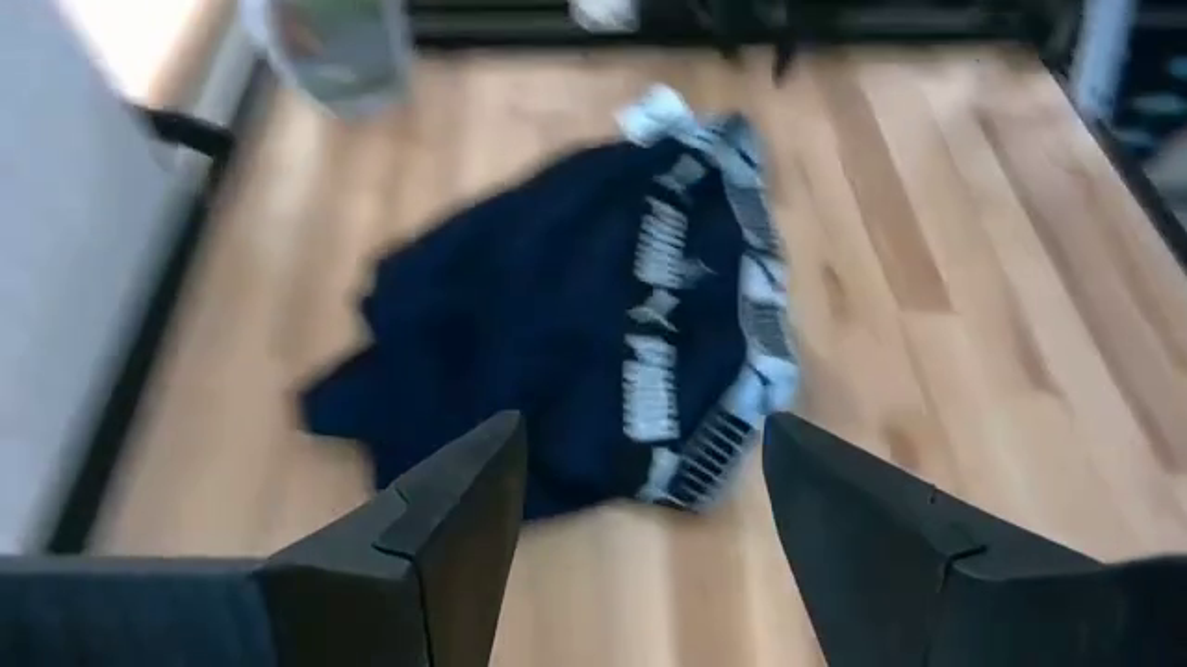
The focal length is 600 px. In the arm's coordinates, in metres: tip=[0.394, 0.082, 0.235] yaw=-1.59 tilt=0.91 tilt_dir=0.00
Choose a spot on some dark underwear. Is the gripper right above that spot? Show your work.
Dark underwear: at (555, 352)
Spot straight below the gripper: (634, 621)
Gap right in the image ≈ -0.044 m
Gap up in the image ≈ 0.150 m
Image right, in the arm's axes = (cos(yaw), sin(yaw)) = (cos(-1.59), sin(-1.59)) = (-0.019, -1.000)
Image up, in the arm's axes = (-sin(yaw), cos(yaw)) = (1.000, -0.019)
Move = gap right × image right + gap up × image up = -0.044 × (-0.019, -1.000) + 0.150 × (1.000, -0.019) = (0.151, 0.041) m
Goal = tip + move = (0.394, 0.082) + (0.151, 0.041) = (0.545, 0.123) m
Distance to move = √(0.151² + 0.041²) = 0.156 m
Lined up (within 0.02 m)? 0.156 ≥ 0.02, so no
